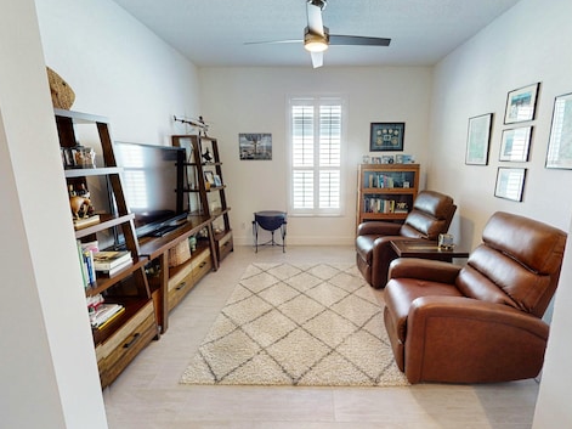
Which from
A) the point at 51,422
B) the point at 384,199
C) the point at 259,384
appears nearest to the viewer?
the point at 51,422

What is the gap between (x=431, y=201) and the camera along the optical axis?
10.5ft

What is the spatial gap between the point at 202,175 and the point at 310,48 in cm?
193

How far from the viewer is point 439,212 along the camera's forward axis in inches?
119

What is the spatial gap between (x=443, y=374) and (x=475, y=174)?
7.26 feet

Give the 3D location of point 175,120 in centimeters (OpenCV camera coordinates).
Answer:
(-137, -118, 374)

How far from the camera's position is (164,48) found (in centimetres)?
350

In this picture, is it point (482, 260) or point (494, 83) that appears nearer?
point (482, 260)

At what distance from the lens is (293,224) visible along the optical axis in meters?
4.82

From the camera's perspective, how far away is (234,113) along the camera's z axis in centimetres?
453

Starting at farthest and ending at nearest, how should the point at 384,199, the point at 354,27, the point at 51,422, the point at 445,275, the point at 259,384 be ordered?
the point at 384,199, the point at 354,27, the point at 445,275, the point at 259,384, the point at 51,422

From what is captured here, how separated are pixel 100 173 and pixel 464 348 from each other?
97.0 inches

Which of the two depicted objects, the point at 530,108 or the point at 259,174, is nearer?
the point at 530,108

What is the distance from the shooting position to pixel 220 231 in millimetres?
4478

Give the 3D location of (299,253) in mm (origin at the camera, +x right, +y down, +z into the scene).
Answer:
(237, 607, 4433)

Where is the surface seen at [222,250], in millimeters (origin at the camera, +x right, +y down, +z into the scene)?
(-883, 528, 4214)

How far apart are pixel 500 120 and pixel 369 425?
2790 millimetres

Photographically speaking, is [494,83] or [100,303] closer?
[100,303]

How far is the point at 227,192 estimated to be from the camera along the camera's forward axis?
4.82 meters

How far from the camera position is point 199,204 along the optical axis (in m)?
4.12

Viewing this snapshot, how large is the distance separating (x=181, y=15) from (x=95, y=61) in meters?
0.95

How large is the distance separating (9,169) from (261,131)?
388 centimetres

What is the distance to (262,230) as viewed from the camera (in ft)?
16.0
